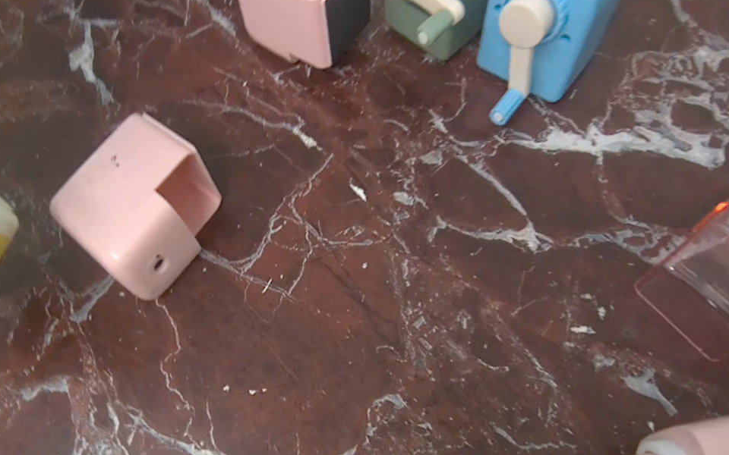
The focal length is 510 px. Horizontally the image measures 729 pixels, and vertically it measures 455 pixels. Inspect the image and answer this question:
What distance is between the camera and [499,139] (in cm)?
33.9

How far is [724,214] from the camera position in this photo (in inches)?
11.21

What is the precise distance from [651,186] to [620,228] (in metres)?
0.03

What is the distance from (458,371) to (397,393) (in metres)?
0.03

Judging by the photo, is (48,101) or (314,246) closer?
(314,246)

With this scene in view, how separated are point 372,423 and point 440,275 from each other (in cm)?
8.7

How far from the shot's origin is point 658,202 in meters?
0.32

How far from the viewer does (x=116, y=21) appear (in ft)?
1.34

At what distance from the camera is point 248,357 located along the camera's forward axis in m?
0.28

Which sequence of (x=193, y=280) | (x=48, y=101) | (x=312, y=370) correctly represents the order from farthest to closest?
(x=48, y=101) > (x=193, y=280) > (x=312, y=370)

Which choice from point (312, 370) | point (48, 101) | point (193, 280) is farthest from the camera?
point (48, 101)

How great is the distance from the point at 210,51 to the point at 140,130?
0.12 metres

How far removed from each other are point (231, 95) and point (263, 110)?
27 millimetres

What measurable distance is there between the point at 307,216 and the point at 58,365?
0.568ft

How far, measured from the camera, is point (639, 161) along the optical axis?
1.076 ft

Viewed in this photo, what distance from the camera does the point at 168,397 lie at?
10.55 inches

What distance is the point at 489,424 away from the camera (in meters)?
0.26

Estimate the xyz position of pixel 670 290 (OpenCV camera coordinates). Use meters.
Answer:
(0.157, 0.033, 0.291)

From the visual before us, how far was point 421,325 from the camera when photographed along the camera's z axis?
0.935 ft

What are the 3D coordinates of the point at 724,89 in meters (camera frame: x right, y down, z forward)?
(0.208, -0.072, 0.348)

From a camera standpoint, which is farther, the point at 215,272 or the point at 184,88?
the point at 184,88

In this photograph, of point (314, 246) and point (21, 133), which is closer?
point (314, 246)

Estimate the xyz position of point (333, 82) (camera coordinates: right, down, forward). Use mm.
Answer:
(-24, -91, 367)
